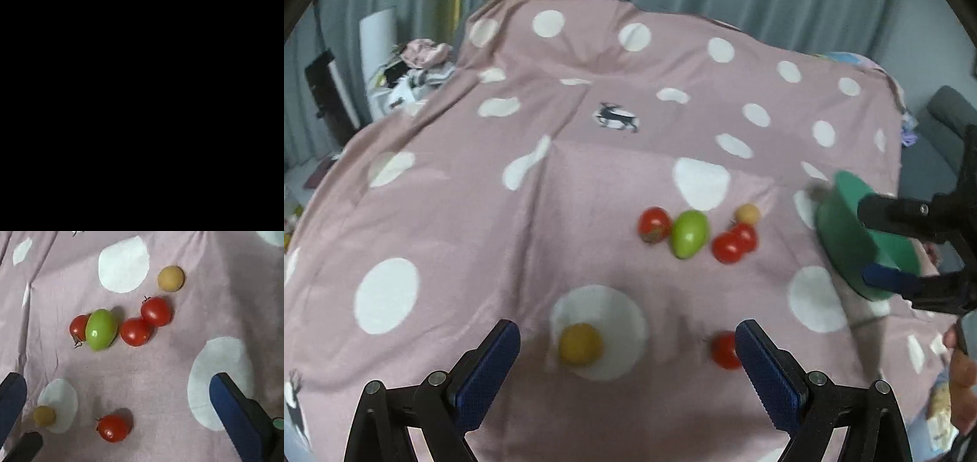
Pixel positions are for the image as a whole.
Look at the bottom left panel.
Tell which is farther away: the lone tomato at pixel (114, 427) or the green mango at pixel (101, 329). green mango
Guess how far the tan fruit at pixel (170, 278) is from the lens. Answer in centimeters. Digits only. 22.4
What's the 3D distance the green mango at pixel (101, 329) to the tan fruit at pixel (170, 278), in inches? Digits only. 3.5
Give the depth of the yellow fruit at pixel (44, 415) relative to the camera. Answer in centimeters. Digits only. 25.7
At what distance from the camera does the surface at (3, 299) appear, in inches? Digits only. 15.9
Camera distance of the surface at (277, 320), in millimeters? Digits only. 176
